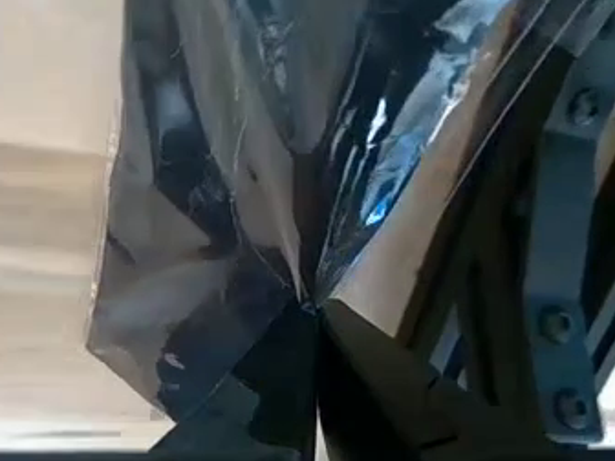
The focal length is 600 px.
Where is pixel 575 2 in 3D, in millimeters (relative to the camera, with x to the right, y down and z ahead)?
(65, -56, 149)

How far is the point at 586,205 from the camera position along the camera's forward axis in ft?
0.518

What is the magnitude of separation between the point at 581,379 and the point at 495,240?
0.040m

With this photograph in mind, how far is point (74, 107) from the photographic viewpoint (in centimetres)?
14.1

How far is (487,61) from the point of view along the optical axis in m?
0.162

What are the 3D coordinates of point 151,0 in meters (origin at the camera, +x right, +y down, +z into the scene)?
(-0.035, -0.051, 0.129)

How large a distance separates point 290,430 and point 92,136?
108 millimetres

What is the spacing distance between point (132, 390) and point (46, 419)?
0.090 ft

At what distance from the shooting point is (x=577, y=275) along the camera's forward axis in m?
0.155

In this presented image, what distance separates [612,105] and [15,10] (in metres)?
0.146

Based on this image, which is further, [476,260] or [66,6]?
[476,260]

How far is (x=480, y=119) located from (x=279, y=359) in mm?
117

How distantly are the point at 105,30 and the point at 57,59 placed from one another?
1.3cm

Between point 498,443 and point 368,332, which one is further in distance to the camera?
point 368,332

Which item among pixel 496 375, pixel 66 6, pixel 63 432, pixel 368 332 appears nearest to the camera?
pixel 368 332

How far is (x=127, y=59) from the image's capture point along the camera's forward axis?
5.35 inches

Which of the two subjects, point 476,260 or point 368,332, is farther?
point 476,260

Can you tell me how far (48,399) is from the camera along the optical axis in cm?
17.5

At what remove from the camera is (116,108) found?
0.144 meters

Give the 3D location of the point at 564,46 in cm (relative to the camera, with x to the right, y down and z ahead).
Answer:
(6.3, -4.6, 15.2)

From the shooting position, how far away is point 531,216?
0.508ft

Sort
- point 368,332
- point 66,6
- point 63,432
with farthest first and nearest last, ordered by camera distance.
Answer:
point 63,432
point 66,6
point 368,332

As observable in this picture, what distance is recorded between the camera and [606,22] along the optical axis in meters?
0.150
